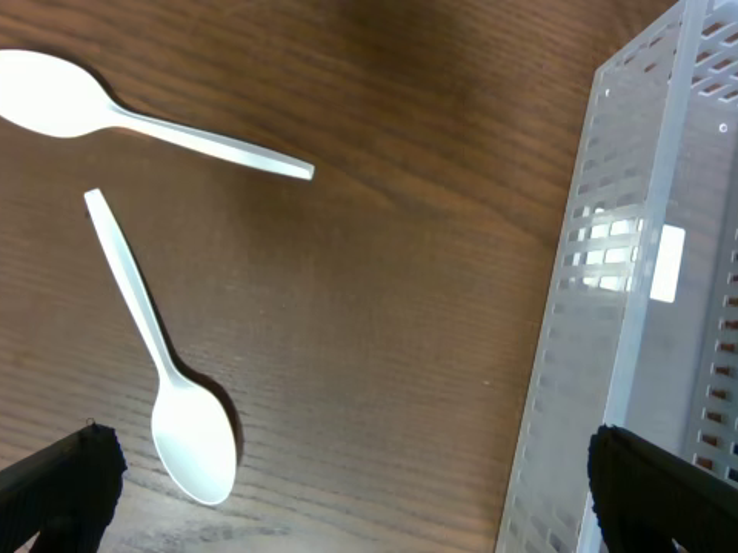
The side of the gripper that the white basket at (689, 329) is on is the right.
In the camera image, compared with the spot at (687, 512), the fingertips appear higher.
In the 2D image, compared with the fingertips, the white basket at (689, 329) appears higher.
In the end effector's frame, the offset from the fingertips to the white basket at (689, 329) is 20.7 cm right, 8.8 cm down and 18.5 cm forward.
